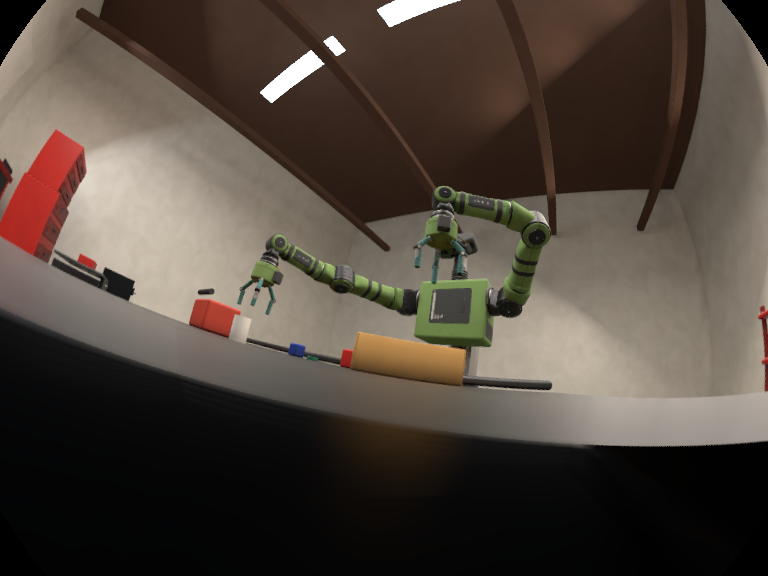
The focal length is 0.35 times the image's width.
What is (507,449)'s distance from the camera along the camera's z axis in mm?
181

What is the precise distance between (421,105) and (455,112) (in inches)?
23.14

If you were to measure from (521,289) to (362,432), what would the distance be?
2.487 feet

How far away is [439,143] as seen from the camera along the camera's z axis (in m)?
4.50

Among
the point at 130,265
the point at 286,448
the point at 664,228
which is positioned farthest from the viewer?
the point at 664,228

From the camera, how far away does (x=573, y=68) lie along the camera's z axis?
7.306 ft

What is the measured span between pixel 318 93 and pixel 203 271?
3.83 m

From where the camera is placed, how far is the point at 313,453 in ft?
0.41

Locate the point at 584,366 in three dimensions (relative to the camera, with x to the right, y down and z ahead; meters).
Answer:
(3.458, 1.354, 3.569)

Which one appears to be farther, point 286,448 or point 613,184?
point 613,184

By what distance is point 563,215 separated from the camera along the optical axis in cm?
465.2

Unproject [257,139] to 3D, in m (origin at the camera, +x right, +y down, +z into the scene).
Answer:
(-2.058, -2.416, 3.550)

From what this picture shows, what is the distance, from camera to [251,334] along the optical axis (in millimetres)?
5000

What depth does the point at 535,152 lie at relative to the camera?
4045 millimetres

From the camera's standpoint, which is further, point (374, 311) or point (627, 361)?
point (374, 311)

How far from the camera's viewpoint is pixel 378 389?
53 mm

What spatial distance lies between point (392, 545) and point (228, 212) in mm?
5718

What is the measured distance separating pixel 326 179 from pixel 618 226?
6.73 metres

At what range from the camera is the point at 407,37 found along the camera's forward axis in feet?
8.45

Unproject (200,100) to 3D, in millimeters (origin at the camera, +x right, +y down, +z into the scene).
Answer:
(-2775, -2836, 2655)

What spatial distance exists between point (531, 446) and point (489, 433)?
252 mm

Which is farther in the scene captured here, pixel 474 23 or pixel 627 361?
pixel 627 361

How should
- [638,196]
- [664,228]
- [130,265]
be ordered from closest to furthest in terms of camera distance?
[130,265] < [664,228] < [638,196]
